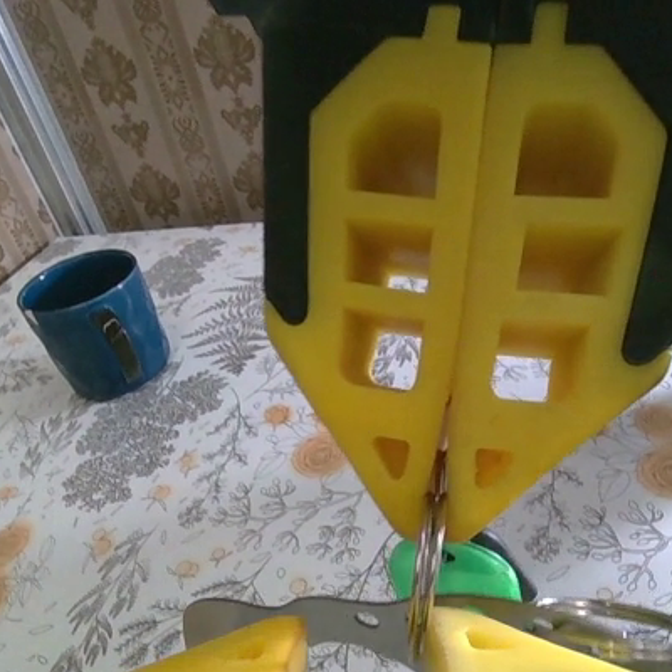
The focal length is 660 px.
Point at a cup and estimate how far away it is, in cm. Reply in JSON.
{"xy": [89, 321], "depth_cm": 45.0}
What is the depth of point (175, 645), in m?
0.33
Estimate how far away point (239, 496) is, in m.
0.40
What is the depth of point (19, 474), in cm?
45.4
